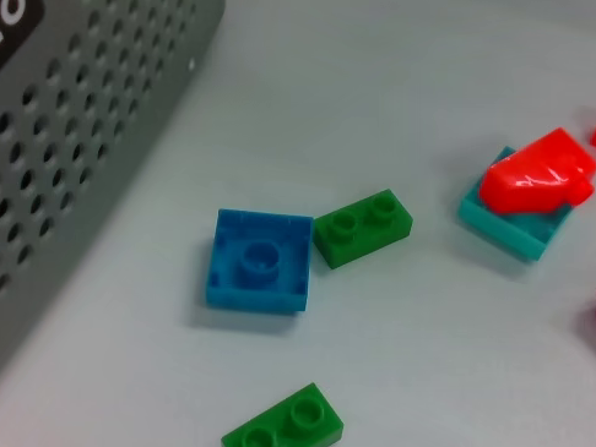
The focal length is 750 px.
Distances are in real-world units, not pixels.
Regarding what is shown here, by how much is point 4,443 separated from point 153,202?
93mm

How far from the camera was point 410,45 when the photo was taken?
31.7cm

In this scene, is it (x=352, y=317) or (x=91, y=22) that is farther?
(x=352, y=317)

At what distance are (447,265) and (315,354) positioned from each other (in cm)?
5.6

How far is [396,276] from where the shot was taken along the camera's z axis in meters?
0.249

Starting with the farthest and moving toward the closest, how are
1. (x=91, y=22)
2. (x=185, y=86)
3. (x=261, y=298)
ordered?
(x=185, y=86), (x=261, y=298), (x=91, y=22)

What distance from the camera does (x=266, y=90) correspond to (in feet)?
0.978

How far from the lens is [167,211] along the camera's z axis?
0.851 ft

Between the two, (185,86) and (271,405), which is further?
(185,86)

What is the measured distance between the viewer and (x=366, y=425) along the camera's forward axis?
0.714 ft

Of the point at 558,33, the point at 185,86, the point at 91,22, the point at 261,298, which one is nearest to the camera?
the point at 91,22

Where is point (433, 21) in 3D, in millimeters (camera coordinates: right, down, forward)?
(59, -88, 328)

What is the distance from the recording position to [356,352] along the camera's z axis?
231mm

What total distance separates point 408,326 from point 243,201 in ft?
0.238

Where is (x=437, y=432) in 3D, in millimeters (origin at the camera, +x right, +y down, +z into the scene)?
(40, 61, 218)

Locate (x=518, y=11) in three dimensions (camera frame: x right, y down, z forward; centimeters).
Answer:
(9.7, -9.4, 33.4)

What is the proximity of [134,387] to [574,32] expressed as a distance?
23.8cm

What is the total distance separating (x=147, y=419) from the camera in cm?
21.5

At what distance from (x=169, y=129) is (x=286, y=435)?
130 mm

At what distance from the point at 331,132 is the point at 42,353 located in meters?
0.131

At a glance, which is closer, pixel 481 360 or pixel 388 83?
pixel 481 360

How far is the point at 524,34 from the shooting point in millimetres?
325

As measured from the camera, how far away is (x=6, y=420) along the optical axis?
21.3 cm
